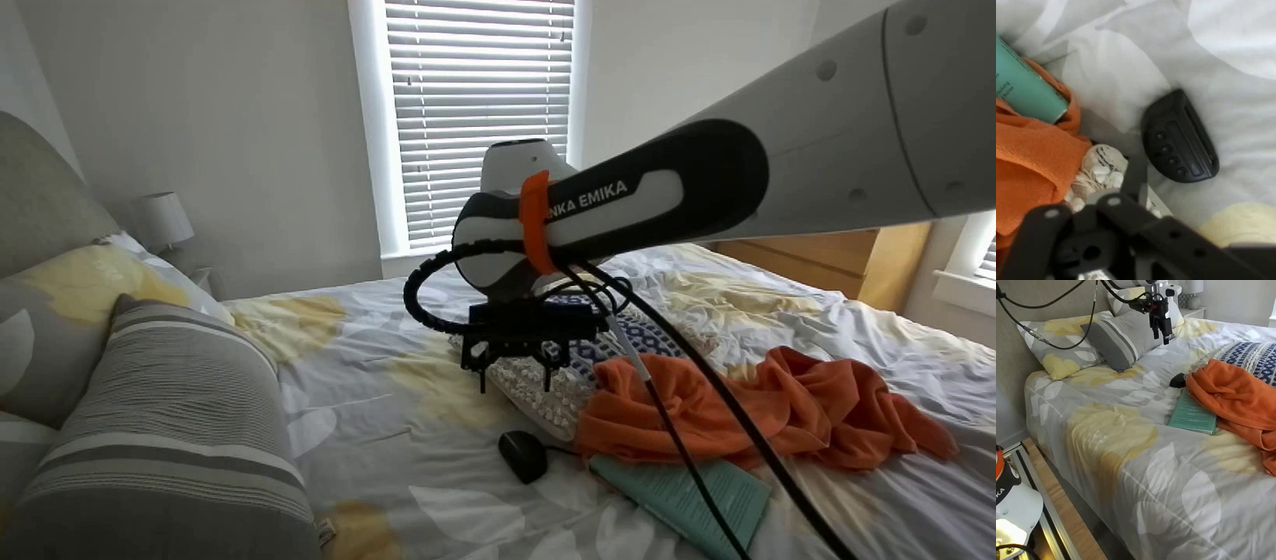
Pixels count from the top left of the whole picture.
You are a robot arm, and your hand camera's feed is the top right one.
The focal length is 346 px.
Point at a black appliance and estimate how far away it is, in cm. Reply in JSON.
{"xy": [1179, 140], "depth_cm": 35.0}
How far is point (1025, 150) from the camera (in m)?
0.280
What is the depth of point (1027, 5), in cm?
32.2
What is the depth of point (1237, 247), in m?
0.098
